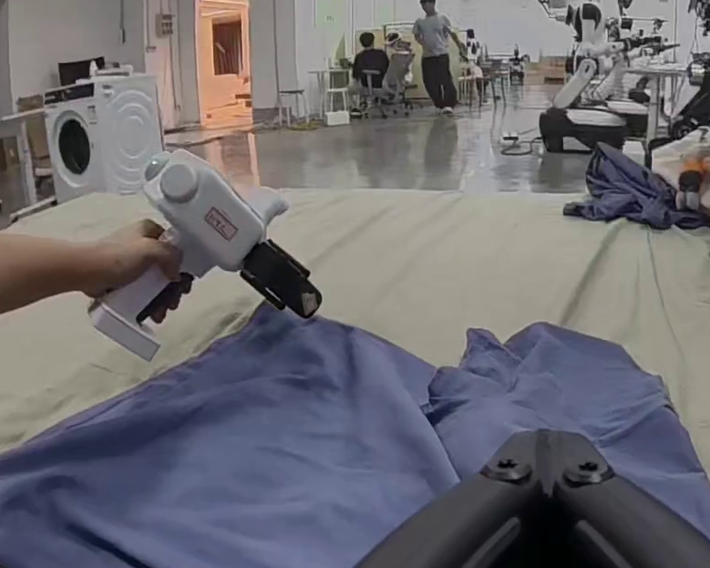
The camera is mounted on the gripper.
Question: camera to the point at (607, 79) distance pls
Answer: 3.67 m

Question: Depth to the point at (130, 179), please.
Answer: 3.18 m

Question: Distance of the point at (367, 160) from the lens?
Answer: 4.37 m

